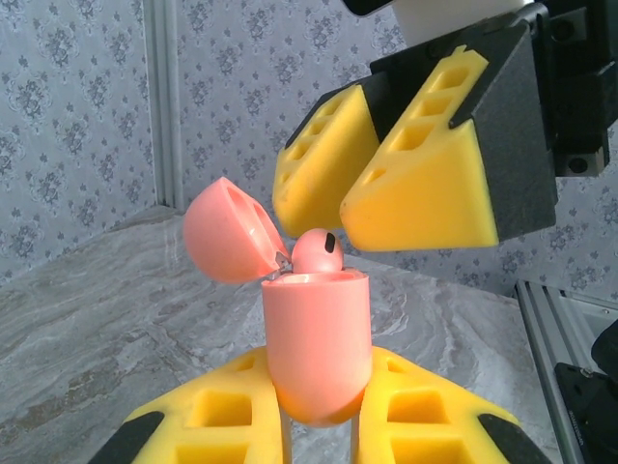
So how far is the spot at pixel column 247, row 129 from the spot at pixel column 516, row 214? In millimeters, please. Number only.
685
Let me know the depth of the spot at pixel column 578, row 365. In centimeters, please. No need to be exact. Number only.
51
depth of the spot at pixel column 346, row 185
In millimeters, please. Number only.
145
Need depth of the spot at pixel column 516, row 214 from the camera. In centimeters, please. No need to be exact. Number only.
10
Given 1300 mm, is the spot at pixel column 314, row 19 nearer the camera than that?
yes
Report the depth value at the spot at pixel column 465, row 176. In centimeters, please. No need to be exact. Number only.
9
